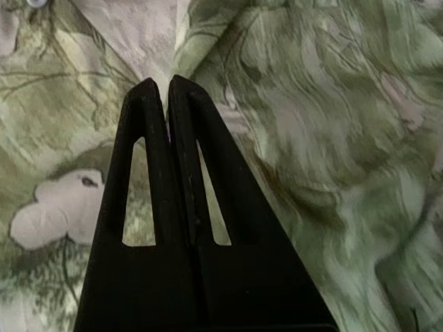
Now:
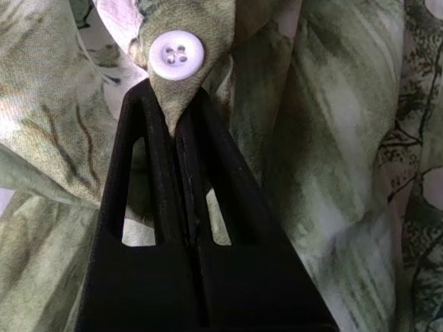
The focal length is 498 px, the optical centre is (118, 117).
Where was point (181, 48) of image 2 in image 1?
out of view
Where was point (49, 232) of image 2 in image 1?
out of view
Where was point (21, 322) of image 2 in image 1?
out of view
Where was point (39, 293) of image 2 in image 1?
out of view
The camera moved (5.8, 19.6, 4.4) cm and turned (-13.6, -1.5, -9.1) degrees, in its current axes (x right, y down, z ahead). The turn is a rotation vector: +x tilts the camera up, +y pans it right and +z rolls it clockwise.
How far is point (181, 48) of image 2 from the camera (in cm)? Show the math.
Same point in image 1: out of view, so can't triangulate
Depth by eye ≈ 12.4 cm
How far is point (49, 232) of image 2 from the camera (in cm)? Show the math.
Same point in image 1: out of view, so can't triangulate
Depth by eye ≈ 16.6 cm
